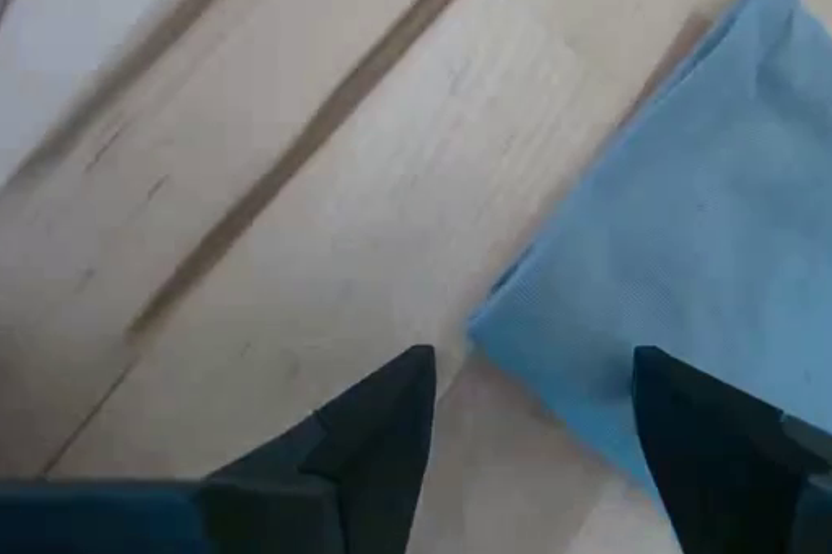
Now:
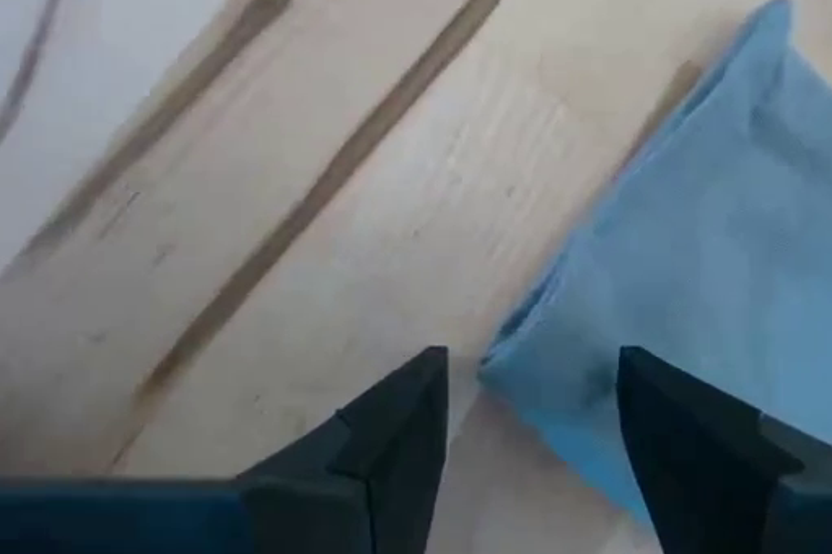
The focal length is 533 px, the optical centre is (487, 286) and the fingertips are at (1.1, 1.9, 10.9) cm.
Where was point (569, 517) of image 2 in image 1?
[561, 469]
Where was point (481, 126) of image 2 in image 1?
[486, 65]
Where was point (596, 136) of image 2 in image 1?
[604, 81]
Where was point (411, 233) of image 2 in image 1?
[410, 178]
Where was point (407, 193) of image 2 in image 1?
[409, 133]
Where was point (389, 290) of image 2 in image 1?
[385, 237]
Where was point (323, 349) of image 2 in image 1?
[317, 295]
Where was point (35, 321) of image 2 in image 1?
[23, 254]
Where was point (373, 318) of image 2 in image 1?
[368, 268]
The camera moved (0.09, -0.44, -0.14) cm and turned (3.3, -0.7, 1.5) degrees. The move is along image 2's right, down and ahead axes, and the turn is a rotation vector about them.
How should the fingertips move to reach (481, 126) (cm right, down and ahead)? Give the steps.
In image 1: (486, 65)
Lens distortion: small
Without the rotation = (486, 65) rotated by (-3.3, 0.7, -1.5) degrees = (487, 100)
Disparity in y = 100 - 126 = -26 px
Pixels from centre = 100 - 286 = -186 px
Depth = (focal length · move down - pixels from centre · move ahead) / disparity = (533 · (-0.44) - (-186) · (-0.14)) / (-26) = (-234.52 - 26.04) / (-26) = -260.56 / (-26) = 10.0 cm
Right of the camera = (x - centre x) · depth / focal length = (481 - 487) · 10.0 / 533 = -0.1 cm
Down from the camera = (y - centre y) · depth / focal length = (126 - 286) · 10.0 / 533 = -3.0 cm
Offset = (right, down, depth) - fingertips = (-0.1, -3.0, 10.0) - (1.1, 1.9, 10.9) = (-1.2, -4.9, -0.9) cm
Is that point where the fingertips would close? no
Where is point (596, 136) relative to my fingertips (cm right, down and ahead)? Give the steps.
In image 1: (604, 81)
Lens distortion: small
Without the rotation = (604, 81) rotated by (-3.3, 0.7, -1.5) degrees = (603, 112)
Disparity in y = 112 - 136 = -24 px
Pixels from centre = 112 - 286 = -174 px
Depth = (focal length · move down - pixels from centre · move ahead) / disparity = (533 · (-0.44) - (-174) · (-0.14)) / (-24) = (-234.52 - 24.36) / (-24) = -258.88 / (-24) = 10.8 cm
Right of the camera = (x - centre x) · depth / focal length = (596 - 487) · 10.8 / 533 = 2.2 cm
Down from the camera = (y - centre y) · depth / focal length = (136 - 286) · 10.8 / 533 = -3.0 cm
Offset = (right, down, depth) - fingertips = (2.2, -3.0, 10.8) - (1.1, 1.9, 10.9) = (1.1, -4.9, -0.1) cm
Is that point where the fingertips would close? no
